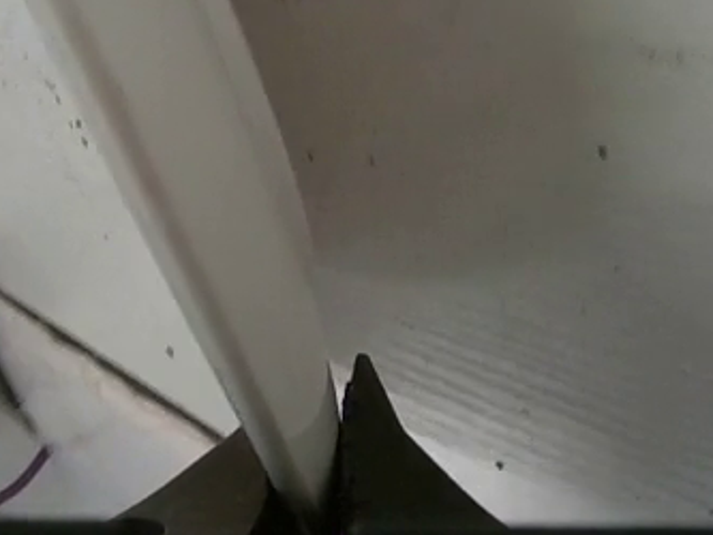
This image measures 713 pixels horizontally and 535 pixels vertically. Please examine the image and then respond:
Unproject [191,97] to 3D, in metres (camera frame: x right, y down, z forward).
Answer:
(-0.015, -0.016, 0.077)

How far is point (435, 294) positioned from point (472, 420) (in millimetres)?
32

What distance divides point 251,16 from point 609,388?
9.7cm

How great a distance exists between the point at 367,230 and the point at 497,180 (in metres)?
0.040

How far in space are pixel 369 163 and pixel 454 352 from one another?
1.67 inches

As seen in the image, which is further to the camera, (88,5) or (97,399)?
(97,399)

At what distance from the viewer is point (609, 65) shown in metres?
0.114

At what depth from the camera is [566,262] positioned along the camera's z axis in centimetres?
13.8

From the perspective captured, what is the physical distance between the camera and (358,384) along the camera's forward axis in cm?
12.6

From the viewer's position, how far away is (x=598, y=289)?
0.445ft

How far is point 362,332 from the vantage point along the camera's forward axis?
193 mm

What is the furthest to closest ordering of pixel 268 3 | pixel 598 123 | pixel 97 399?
pixel 97 399, pixel 268 3, pixel 598 123

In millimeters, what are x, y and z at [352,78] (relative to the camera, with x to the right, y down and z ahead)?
(-1, -34, 153)

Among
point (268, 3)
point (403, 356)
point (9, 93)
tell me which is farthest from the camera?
point (9, 93)

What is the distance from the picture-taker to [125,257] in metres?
0.276

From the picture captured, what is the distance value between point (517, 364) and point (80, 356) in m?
0.254

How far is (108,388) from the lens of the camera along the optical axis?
35.2 cm

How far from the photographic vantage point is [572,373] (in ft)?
0.492

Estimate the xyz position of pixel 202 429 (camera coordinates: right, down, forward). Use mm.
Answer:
(-56, 58, 303)

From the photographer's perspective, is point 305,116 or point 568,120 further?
point 305,116

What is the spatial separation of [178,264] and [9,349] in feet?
1.345

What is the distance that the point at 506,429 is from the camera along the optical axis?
0.565 feet
